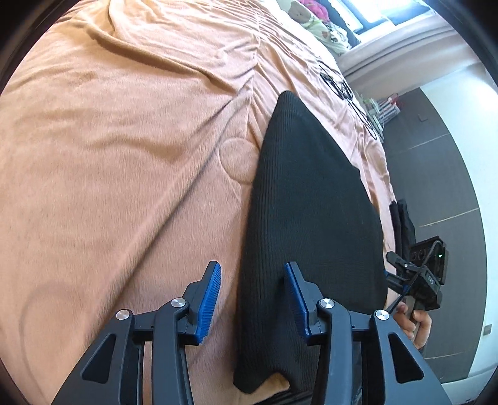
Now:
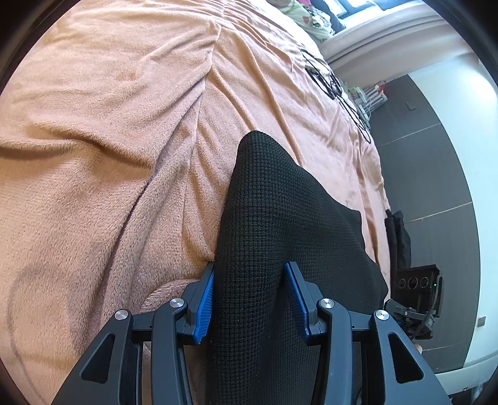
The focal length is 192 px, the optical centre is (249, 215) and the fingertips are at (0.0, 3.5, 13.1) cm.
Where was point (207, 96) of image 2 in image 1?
[256, 77]
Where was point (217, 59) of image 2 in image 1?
[259, 59]
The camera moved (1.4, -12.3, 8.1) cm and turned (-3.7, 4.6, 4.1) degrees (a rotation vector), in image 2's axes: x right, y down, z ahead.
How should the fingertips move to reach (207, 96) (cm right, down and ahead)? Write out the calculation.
Match in image 1: (256, 77)
Lens distortion: too large to triangulate
Depth by eye ≈ 15.2 cm
Right of the camera ≈ -3.9 cm
Down from the camera ≈ -11.2 cm
Offset = (right, down, depth) - fingertips = (-3.9, -11.2, 15.2) - (0.0, 3.5, 13.1) = (-3.9, -14.7, 2.1) cm
Would closing now pinch that exact spot? no
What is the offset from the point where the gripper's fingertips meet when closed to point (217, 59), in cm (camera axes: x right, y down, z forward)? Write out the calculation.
Match in image 1: (259, 59)
Lens distortion: too large to triangulate
Depth by eye ≈ 16.8 cm
Right of the camera ≈ -3.8 cm
Down from the camera ≈ -18.4 cm
Offset = (right, down, depth) - fingertips = (-3.8, -18.4, 16.8) - (0.0, 3.5, 13.1) = (-3.8, -21.9, 3.7) cm
Would closing now pinch that exact spot? no
